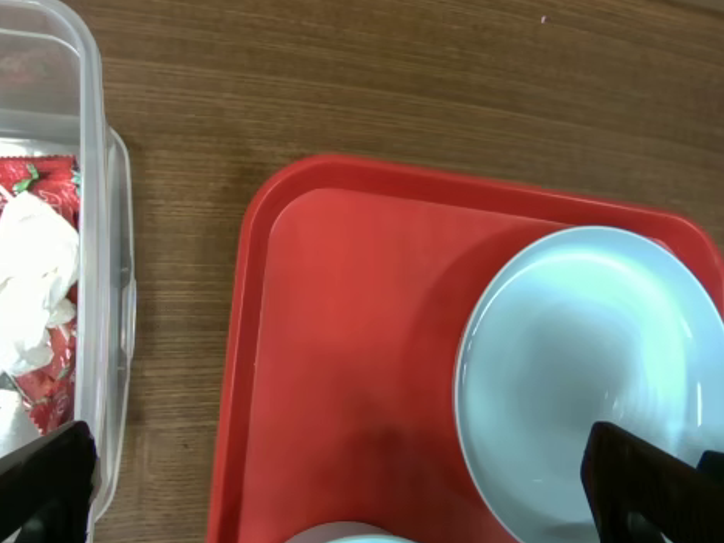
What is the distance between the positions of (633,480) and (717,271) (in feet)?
0.976

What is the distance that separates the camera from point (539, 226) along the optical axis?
0.301 meters

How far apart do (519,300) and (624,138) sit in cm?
13.6

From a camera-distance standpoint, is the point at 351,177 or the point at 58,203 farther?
the point at 351,177

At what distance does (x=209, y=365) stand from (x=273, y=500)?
0.240 feet

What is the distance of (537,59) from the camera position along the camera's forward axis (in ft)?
1.037

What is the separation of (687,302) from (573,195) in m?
0.092

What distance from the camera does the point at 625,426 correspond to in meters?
0.300

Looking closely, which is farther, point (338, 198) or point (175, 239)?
point (338, 198)

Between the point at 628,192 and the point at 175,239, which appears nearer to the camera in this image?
the point at 175,239

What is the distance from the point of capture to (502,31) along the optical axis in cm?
31.1

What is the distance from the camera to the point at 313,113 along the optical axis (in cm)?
27.2

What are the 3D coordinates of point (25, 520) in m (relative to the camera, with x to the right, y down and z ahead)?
(-0.051, 0.038, 0.073)

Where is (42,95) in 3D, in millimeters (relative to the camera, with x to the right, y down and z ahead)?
(-138, -76, 210)

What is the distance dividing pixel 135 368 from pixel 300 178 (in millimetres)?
123

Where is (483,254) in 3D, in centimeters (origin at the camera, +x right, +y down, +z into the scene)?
(6.9, -1.0, 29.0)

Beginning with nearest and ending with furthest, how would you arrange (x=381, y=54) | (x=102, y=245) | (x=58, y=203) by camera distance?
1. (x=102, y=245)
2. (x=58, y=203)
3. (x=381, y=54)

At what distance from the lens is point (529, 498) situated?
276 millimetres

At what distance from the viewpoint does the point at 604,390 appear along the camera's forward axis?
0.299 m

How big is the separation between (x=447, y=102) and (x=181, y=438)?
0.764 ft

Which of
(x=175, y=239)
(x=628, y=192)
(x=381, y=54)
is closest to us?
(x=175, y=239)

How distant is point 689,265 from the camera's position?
12.78 inches

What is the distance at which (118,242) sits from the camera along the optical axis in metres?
0.228
